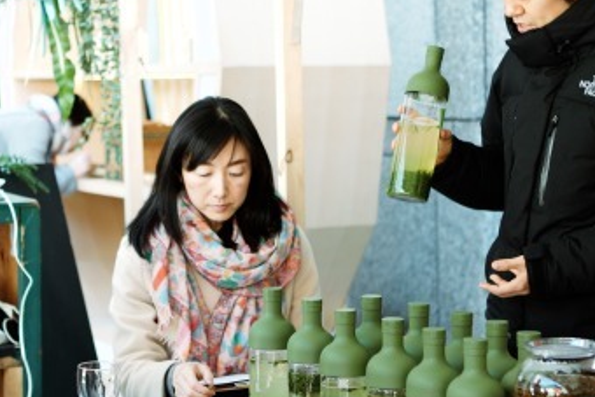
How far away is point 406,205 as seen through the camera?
636 cm

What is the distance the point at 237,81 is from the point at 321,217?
784 millimetres

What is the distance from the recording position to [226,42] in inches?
204

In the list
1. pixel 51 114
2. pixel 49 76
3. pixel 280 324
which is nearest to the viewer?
pixel 280 324

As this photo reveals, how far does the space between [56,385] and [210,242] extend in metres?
1.56

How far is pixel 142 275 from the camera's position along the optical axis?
319cm

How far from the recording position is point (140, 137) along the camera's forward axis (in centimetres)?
534

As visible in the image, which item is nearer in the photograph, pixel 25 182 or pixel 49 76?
pixel 25 182

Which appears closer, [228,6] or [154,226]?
[154,226]

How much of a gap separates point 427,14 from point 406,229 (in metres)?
0.99

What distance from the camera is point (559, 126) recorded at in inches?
119

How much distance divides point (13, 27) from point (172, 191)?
12.8ft

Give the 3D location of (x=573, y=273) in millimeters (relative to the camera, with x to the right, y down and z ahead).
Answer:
(577, 157, 2956)

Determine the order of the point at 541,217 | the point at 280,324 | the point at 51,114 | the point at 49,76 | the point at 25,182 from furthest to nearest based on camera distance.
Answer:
the point at 49,76 → the point at 51,114 → the point at 25,182 → the point at 541,217 → the point at 280,324

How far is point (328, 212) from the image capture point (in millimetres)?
5704

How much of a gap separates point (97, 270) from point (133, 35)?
1872 millimetres

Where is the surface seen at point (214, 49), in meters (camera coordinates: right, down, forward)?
(-0.31, -0.56, 5.18)

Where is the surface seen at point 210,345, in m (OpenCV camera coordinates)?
(-0.20, 0.34, 3.22)

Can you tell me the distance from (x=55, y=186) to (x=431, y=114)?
77.0 inches

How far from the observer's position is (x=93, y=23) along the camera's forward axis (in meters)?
5.66

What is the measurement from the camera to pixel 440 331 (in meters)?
2.02

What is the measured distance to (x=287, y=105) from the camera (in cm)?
405
